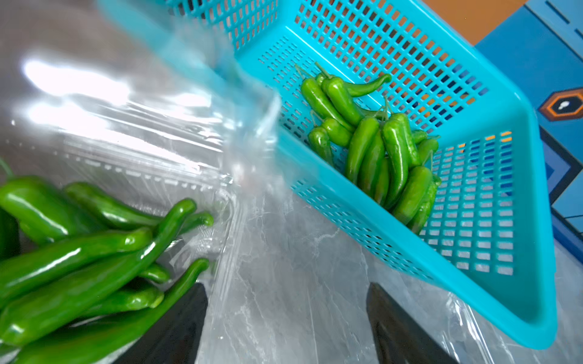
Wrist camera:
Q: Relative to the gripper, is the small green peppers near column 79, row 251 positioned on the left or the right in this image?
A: left
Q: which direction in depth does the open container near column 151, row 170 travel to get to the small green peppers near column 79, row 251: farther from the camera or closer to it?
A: closer
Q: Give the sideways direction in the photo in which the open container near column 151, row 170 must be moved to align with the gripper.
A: right
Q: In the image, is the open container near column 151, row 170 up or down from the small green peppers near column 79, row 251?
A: up
